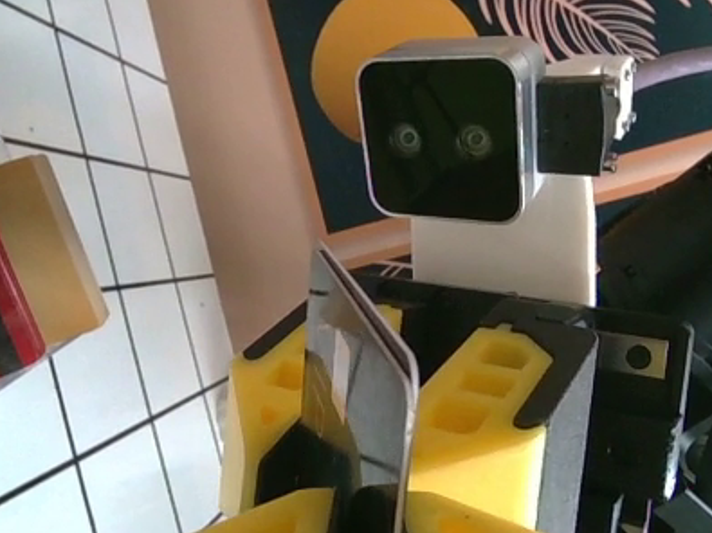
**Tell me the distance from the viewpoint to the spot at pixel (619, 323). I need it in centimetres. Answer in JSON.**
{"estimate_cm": 17.7}

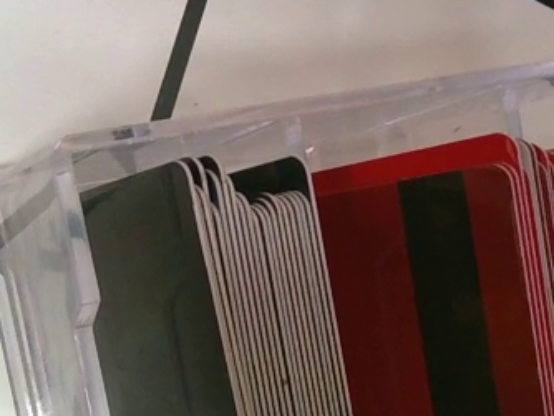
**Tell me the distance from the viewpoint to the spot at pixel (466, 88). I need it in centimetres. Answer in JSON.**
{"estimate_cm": 16.2}

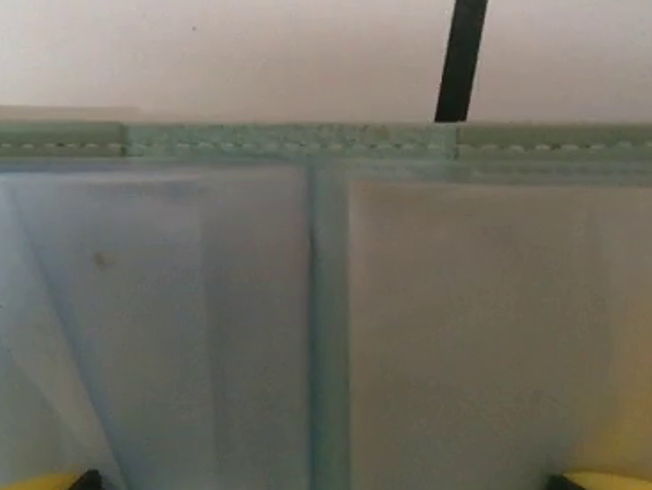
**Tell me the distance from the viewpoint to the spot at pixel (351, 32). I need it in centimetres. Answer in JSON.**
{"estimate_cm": 8.7}

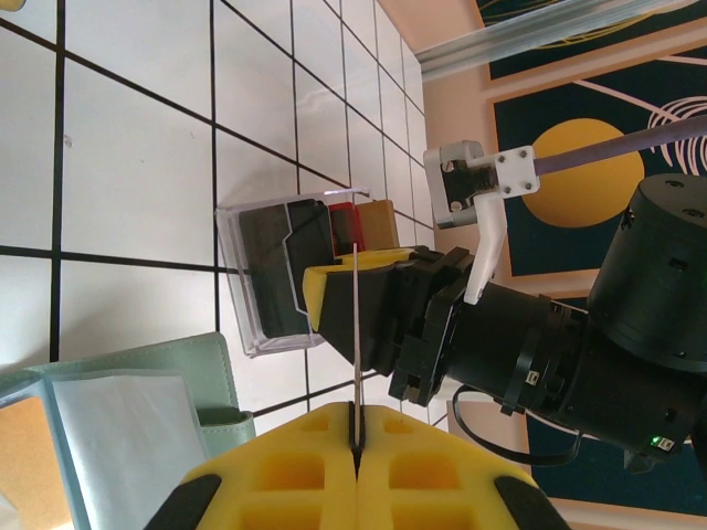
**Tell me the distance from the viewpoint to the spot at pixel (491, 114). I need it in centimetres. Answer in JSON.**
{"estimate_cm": 77.0}

